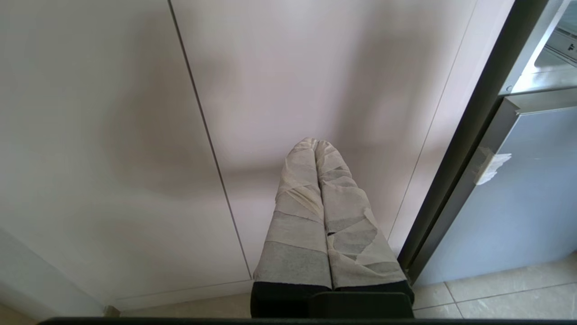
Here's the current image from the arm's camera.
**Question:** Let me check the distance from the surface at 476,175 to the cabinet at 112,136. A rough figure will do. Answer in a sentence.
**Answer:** My estimate is 30 inches.

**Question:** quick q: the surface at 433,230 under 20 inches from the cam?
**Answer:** no

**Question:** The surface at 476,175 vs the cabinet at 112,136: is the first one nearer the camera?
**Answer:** no

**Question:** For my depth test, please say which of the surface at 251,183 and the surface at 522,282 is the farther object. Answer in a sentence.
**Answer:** The surface at 522,282 is further away.

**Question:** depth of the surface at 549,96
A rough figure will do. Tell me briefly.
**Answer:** Looks like 23 inches.

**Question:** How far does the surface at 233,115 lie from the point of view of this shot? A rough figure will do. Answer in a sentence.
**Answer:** The surface at 233,115 sits about 21 inches away.

